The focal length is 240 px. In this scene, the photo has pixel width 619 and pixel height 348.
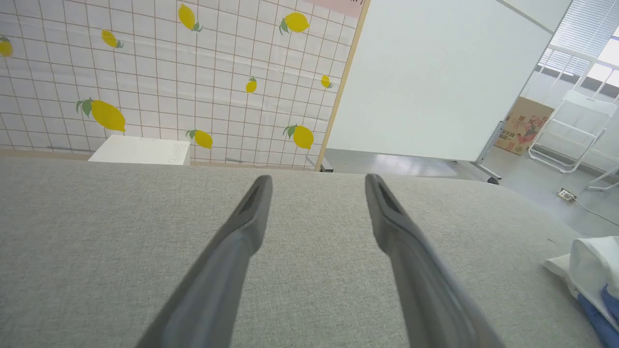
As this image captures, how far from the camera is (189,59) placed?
2.133ft

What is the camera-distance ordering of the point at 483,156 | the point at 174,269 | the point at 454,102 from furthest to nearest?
1. the point at 483,156
2. the point at 454,102
3. the point at 174,269

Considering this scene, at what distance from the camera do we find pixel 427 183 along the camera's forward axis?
449 millimetres

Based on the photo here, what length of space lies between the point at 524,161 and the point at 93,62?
122.46 inches

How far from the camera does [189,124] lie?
0.746m

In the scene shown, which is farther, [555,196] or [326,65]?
[555,196]

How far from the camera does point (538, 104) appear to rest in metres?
2.130

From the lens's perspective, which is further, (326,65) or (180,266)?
(326,65)

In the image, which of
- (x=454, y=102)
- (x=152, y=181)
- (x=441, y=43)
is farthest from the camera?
(x=454, y=102)

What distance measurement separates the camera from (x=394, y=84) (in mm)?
1074

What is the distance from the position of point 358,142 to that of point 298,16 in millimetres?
663

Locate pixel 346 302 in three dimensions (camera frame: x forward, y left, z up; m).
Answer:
(0.187, -0.031, -0.111)

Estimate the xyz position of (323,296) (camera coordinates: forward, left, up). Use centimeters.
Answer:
(18.7, -1.2, -10.5)

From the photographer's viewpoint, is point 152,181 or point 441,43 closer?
point 152,181

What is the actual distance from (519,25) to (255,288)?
1.601 metres

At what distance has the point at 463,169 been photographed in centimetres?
154.2

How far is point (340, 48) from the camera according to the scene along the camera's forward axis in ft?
2.442

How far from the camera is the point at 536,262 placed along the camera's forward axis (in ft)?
0.966

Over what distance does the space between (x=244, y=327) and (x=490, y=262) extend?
0.284 metres

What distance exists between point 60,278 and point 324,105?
770 millimetres

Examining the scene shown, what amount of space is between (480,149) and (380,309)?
5.426 ft

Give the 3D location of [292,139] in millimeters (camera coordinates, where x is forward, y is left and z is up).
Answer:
(869, 59, 94)

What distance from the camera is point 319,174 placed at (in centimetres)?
39.3
